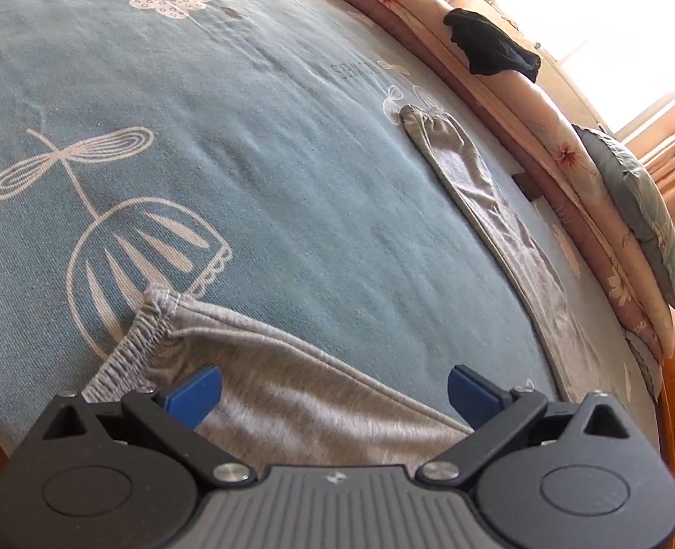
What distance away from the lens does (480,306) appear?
1.119 feet

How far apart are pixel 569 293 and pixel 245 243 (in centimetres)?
63.9

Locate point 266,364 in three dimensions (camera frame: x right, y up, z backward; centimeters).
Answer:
(-3.6, -4.6, -17.6)

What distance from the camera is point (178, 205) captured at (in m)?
0.202

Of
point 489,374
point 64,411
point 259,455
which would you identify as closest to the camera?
point 64,411

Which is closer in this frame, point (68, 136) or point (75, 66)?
point (68, 136)

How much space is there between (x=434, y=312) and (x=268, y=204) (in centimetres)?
16.0

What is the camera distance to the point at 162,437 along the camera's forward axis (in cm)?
6.8

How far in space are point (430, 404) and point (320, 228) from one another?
154mm

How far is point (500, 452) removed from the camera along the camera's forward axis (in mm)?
67

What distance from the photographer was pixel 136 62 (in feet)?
0.779

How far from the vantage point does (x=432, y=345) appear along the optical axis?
0.892 feet

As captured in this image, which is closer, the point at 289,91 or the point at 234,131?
the point at 234,131

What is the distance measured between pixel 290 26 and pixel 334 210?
366 mm

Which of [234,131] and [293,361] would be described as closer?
[293,361]

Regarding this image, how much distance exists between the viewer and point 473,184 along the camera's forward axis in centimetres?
50.4

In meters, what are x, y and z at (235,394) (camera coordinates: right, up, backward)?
(-0.050, -0.059, -0.164)

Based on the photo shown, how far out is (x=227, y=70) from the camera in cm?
29.8

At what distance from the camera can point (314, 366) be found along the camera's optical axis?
190 millimetres

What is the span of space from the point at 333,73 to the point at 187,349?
0.410 metres

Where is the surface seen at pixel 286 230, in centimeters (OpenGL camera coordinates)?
(-3.5, 3.1, -24.4)

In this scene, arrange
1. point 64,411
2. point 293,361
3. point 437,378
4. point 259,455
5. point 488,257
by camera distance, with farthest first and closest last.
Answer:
point 488,257, point 437,378, point 293,361, point 259,455, point 64,411

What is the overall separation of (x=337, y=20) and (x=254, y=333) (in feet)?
2.271
